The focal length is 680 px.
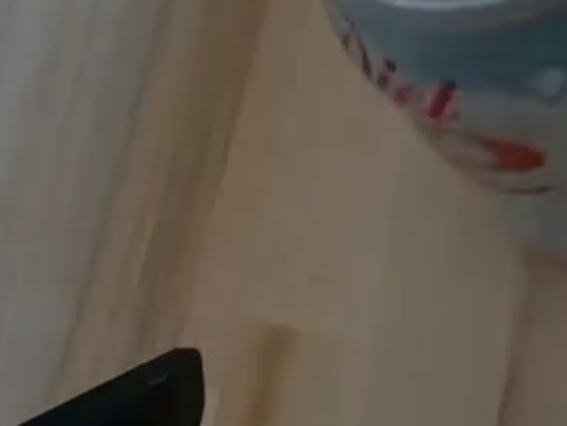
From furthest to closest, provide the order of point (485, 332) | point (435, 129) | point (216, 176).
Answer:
point (216, 176) → point (485, 332) → point (435, 129)

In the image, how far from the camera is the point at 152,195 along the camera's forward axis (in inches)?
10.56

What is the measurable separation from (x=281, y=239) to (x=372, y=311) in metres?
0.043

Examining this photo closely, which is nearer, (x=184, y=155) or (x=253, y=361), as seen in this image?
(x=253, y=361)

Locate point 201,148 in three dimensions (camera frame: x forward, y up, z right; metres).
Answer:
(0.263, 0.023, -0.029)

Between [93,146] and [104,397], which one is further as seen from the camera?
[93,146]

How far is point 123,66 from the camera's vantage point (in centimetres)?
29.7

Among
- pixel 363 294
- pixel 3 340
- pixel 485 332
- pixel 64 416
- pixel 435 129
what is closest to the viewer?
pixel 64 416

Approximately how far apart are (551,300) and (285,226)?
9.2 cm

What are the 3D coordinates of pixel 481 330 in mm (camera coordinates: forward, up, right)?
(190, -34, 57)

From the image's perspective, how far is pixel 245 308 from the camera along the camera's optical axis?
232 mm

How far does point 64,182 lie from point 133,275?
0.059 m

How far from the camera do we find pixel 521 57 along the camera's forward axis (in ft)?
0.282

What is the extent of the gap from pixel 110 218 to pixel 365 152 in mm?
107

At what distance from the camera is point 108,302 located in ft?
0.863

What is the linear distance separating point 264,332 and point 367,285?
3.9cm

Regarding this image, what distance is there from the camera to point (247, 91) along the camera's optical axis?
0.260 metres

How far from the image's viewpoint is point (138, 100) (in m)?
0.287

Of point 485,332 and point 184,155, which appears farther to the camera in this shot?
point 184,155

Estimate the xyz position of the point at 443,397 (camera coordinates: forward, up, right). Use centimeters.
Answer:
(18.9, -5.3, 4.6)

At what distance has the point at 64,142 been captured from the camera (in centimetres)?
30.2

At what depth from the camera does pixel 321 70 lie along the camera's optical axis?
24.6 cm

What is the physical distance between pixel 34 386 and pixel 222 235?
9.6 cm
